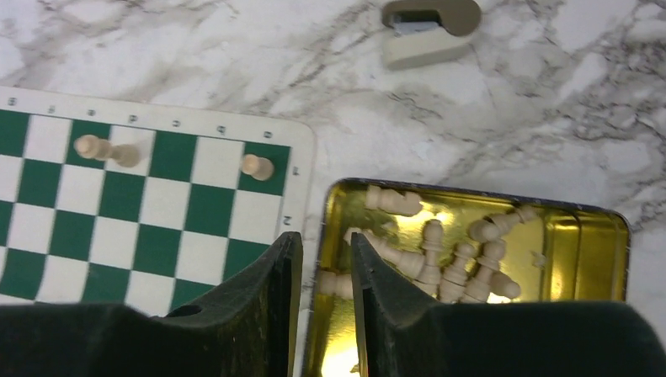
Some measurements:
Tell me if the surface at (452, 156) is farther away than the surface at (55, 121). no
Compute the depth of the surface at (258, 210) in camera coordinates. Give it in centimetres. approx. 27.5 centimeters
depth check: the surface at (56, 44) beyond the surface at (508, 107)? yes
what depth is the surface at (343, 69) at
Give it in centimetres. approx. 27.5 centimeters
Distance from the surface at (143, 6) to the surface at (343, 69) in centimetres? approx. 17.4 centimeters
How far from the surface at (258, 210) is the surface at (508, 107) in centimetres? approx. 19.6 centimeters
